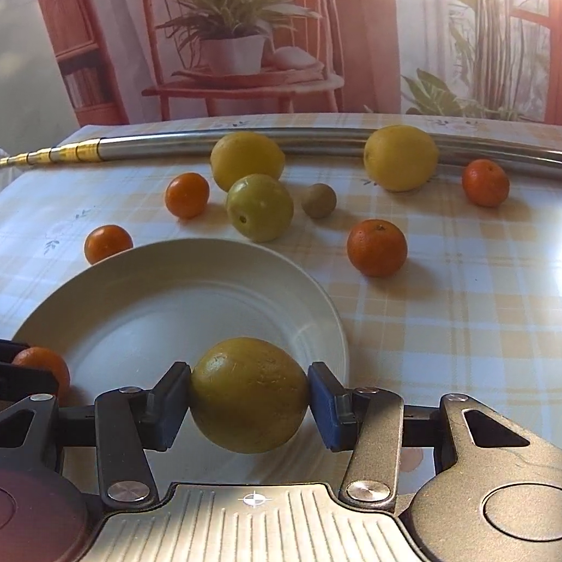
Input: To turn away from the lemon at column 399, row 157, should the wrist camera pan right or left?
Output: Left
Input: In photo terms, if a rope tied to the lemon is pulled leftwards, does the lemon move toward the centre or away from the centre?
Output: Toward the centre
